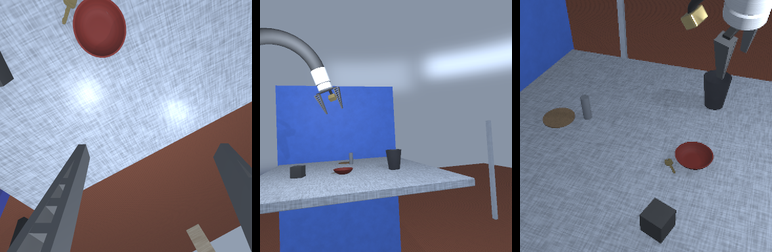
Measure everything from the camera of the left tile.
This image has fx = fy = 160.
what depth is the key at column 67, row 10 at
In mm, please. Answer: 285 millimetres
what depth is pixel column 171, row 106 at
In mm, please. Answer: 440 millimetres
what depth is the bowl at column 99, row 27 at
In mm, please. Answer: 307 millimetres
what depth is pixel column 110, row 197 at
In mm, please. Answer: 1870 millimetres
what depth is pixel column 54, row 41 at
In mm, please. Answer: 305 millimetres
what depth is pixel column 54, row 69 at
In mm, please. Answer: 328 millimetres
